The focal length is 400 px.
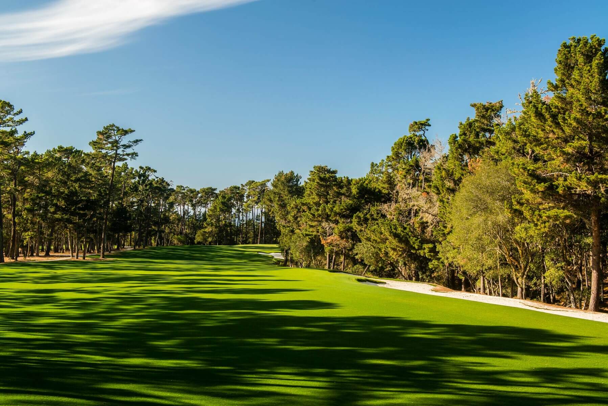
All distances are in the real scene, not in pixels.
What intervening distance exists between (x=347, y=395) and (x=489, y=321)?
30.0 feet

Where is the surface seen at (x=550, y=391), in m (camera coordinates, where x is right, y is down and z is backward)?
(4.25, 3.26, -6.88)

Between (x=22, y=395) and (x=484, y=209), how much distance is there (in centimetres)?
2988

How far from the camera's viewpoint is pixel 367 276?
43.4 m

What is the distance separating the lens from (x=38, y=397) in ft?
18.7

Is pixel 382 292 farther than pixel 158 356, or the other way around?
pixel 382 292

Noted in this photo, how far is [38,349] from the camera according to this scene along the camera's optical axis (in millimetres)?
8039

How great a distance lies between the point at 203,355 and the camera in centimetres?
820

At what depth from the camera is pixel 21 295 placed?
16.7m

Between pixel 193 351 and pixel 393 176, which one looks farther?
pixel 393 176

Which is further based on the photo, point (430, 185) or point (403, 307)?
point (430, 185)

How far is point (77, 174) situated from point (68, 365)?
54.5 m

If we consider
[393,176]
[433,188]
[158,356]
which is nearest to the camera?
[158,356]

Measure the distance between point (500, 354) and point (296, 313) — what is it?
6.53 meters

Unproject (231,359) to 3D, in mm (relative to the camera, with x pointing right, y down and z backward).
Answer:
(-1447, 3126, -7945)

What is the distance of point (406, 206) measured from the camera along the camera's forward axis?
161ft

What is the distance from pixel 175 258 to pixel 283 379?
2402 inches

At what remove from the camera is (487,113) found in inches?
1639

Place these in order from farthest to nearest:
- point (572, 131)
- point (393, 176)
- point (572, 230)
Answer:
point (393, 176) > point (572, 230) > point (572, 131)

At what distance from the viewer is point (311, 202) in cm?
6056

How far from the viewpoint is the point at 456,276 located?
4819 centimetres

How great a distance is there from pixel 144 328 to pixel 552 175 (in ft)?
76.6

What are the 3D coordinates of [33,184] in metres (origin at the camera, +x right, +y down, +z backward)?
(-34.99, -2.43, -51.56)
